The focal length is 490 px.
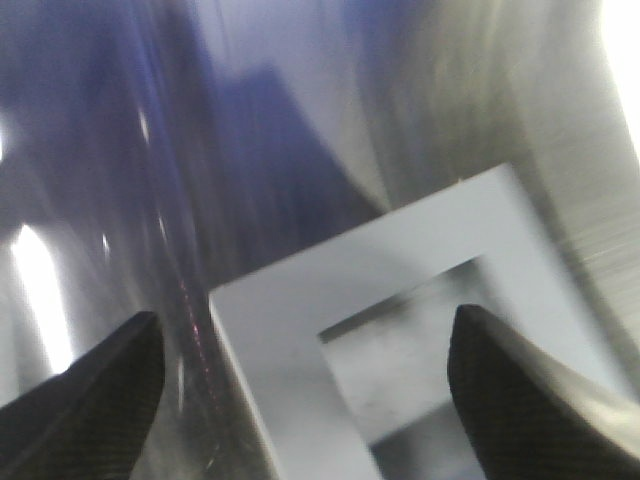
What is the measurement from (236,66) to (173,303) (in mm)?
105

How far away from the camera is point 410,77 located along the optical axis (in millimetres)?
232

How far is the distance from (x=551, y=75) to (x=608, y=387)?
6.22 inches

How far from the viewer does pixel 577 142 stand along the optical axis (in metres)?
0.227

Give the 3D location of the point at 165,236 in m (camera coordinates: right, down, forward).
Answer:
(-0.056, 0.007, 0.192)

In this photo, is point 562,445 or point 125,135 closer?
point 562,445

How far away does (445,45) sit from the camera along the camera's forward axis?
23.6 cm

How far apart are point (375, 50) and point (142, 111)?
4.30 inches

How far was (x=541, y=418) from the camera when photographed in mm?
80

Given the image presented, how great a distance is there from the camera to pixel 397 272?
13.0 cm

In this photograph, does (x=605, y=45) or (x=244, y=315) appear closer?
(x=244, y=315)

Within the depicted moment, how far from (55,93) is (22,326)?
9.1cm

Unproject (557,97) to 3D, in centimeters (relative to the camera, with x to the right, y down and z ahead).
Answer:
(11.3, -5.6, 23.0)

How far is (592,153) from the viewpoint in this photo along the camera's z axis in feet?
0.741

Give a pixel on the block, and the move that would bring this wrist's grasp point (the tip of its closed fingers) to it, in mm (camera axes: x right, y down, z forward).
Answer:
(401,329), offset (27, 3, 27)

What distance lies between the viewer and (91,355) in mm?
92

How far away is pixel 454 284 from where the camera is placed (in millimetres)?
137
